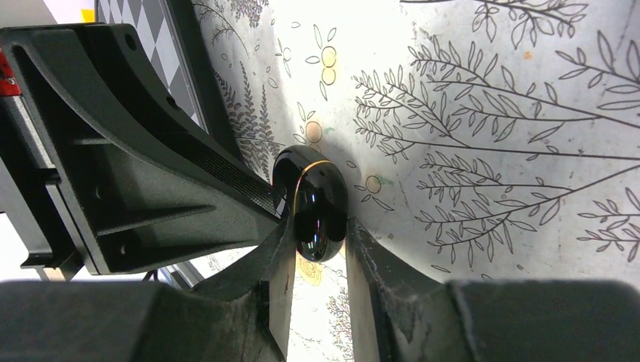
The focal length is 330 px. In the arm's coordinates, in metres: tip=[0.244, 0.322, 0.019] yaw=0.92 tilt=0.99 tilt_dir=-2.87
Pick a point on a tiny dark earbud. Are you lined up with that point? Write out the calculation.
Tiny dark earbud: at (309, 182)
Going straight down, the gripper lands at: (321, 224)
Error right in the image: about 0.002 m
Error up in the image: about 0.023 m
Image right, in the arm's axes = (cos(yaw), sin(yaw)) = (cos(0.92), sin(0.92)) = (0.606, 0.796)
Image up, in the arm's axes = (-sin(yaw), cos(yaw)) = (-0.796, 0.606)
Move = error right * image right + error up * image up = 0.002 * (0.606, 0.796) + 0.023 * (-0.796, 0.606) = (-0.017, 0.016) m
New position = tip + move = (0.244, 0.322) + (-0.017, 0.016) = (0.227, 0.338) m
Distance to move = sqrt((-0.017)^2 + 0.016^2) = 0.023 m
Lined up (within 0.02 m)? 0.023 >= 0.02, so no
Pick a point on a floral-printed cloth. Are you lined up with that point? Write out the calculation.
Floral-printed cloth: at (463, 99)
Going straight down, the gripper lands at: (321, 224)
Error right in the image: about 0.051 m
Error up in the image: about 0.058 m
Image right, in the arm's axes = (cos(yaw), sin(yaw)) = (cos(0.92), sin(0.92)) = (0.606, 0.796)
Image up, in the arm's axes = (-sin(yaw), cos(yaw)) = (-0.796, 0.606)
Move = error right * image right + error up * image up = 0.051 * (0.606, 0.796) + 0.058 * (-0.796, 0.606) = (-0.015, 0.076) m
New position = tip + move = (0.244, 0.322) + (-0.015, 0.076) = (0.229, 0.398) m
Distance to move = sqrt((-0.015)^2 + 0.076^2) = 0.077 m
Lined up (within 0.02 m)? 0.077 >= 0.02, so no
